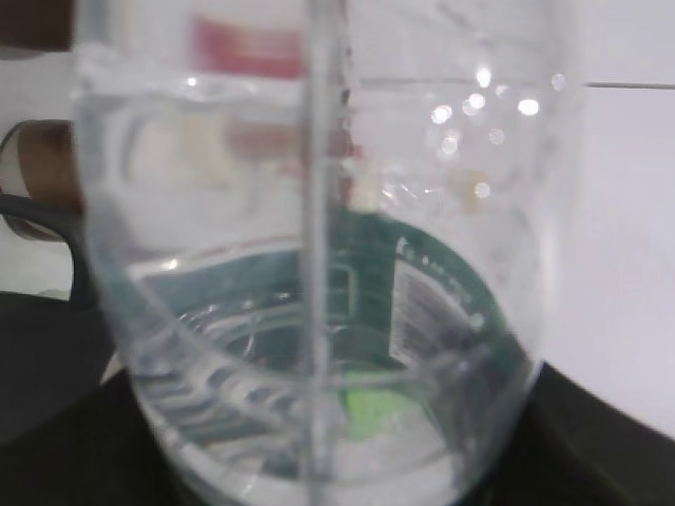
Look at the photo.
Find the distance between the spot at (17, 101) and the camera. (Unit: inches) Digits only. 11
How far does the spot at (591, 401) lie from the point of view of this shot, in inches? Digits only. 3
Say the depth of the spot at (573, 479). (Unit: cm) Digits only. 6
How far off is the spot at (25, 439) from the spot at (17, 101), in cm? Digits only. 26
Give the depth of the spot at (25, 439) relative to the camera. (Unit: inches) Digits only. 3
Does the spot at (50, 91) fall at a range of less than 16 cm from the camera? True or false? false
